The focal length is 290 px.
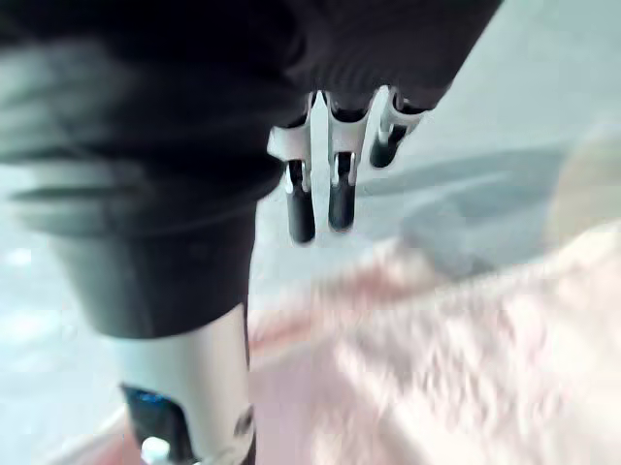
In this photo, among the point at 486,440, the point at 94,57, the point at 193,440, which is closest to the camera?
the point at 94,57

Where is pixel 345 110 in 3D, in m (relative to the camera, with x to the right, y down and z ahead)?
(0.017, -0.054, 0.118)

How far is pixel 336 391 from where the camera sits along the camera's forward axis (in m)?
0.143

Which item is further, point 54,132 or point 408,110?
point 408,110

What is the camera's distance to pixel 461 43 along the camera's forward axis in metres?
0.061

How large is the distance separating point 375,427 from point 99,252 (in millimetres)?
144

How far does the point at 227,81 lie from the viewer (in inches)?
1.66

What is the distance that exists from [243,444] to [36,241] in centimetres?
17.4

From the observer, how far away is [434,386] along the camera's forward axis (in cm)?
14.2

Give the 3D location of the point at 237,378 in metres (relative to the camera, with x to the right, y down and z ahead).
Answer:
(-0.015, 0.030, 0.064)

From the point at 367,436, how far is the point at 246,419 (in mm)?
95

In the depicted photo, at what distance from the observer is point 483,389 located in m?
0.141

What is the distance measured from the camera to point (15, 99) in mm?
38

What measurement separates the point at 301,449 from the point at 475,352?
98 mm

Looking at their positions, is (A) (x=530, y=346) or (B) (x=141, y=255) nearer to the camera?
(B) (x=141, y=255)

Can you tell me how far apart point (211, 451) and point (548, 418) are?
0.162 meters

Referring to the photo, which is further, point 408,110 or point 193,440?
point 408,110

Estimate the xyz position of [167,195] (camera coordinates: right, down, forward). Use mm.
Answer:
(-21, -7, 45)

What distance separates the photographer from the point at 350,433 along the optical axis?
0.139 metres

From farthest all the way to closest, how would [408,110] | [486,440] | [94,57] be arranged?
[486,440] → [408,110] → [94,57]

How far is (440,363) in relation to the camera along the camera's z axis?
144 millimetres

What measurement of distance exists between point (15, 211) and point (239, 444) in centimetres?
6.5

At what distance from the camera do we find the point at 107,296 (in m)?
0.050
